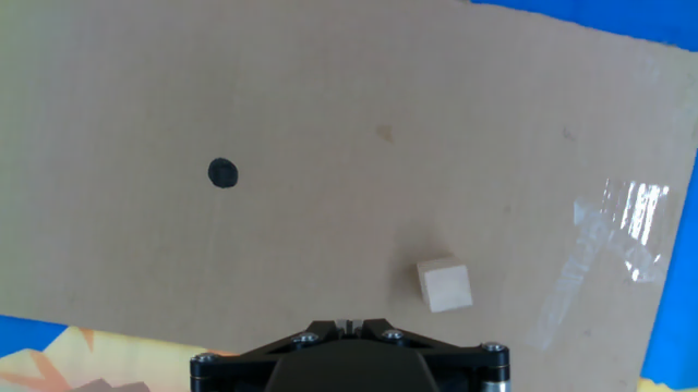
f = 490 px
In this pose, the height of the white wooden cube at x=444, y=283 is 1.3 in.
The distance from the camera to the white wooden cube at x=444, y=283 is 13.6 in.
